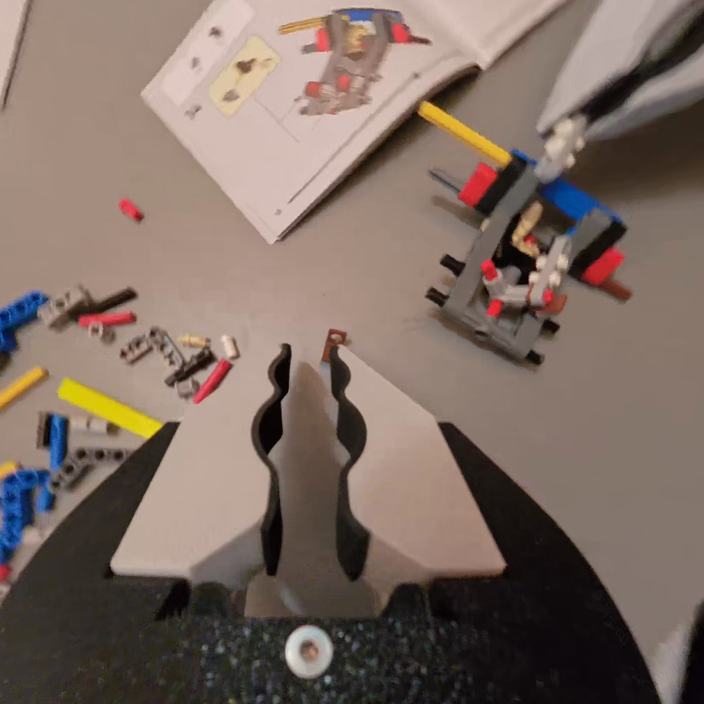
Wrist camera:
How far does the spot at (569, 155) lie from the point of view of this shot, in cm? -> About 15.2 cm from the camera.
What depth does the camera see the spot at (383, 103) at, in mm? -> Roughly 179 mm from the viewpoint.
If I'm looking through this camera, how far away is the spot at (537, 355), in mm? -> Around 167 mm.
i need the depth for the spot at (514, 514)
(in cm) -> 7.4 cm.
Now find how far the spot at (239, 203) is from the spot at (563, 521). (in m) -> Somewhere around 0.202 m.
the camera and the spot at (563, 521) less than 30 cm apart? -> yes
